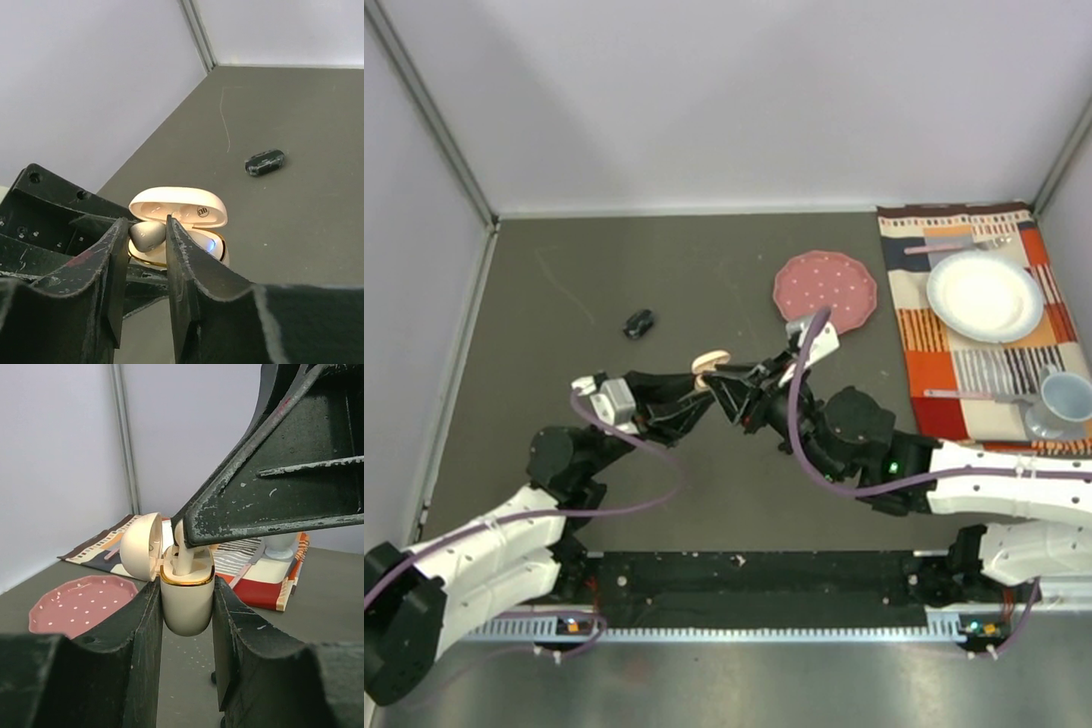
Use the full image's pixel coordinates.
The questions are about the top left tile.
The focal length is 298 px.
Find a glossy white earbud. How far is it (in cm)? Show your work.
Position in the image: (147, 236)
Edge pixels: (147, 221), (147, 252)
Size in the image = 252 - 221 = 31 px
Physical size ≈ 1.5 cm
Distance from the camera = focal length * physical size / size in the image = 298 * 1.5 / 31 = 14.4 cm
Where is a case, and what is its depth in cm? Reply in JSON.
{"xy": [210, 244], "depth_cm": 15.2}
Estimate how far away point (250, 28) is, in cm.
71.0
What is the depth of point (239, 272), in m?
0.427
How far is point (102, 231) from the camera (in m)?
0.197
